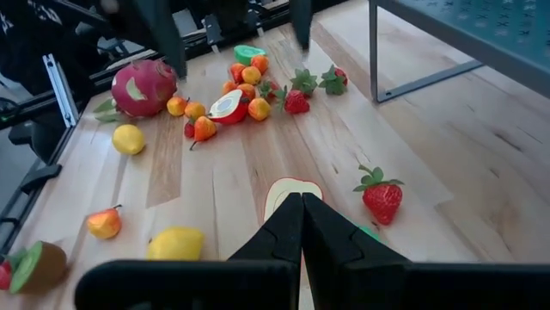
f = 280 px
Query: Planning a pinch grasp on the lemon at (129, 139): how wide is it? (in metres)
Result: ~0.043 metres
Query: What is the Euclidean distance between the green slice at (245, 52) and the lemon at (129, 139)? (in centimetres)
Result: ~25.3 centimetres
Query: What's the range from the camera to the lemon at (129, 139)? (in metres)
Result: ~0.401 metres
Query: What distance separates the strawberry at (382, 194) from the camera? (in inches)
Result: ~9.2 inches
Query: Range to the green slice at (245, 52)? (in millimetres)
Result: ~512 millimetres
